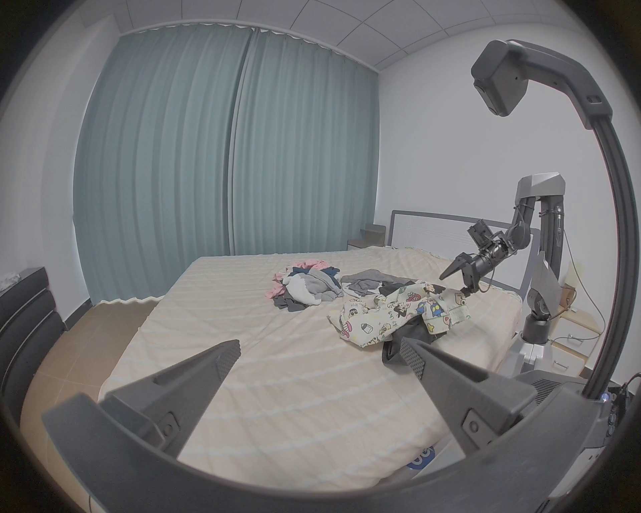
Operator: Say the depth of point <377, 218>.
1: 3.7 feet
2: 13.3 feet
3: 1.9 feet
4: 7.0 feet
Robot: 4
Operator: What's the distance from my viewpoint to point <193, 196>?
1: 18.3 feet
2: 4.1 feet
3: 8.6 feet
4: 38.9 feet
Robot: 2
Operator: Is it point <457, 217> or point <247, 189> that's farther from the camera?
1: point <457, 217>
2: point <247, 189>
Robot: 2
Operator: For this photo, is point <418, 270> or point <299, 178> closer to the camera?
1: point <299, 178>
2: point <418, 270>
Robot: 2
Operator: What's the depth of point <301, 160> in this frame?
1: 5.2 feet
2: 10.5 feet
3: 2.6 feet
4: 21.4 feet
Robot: 1
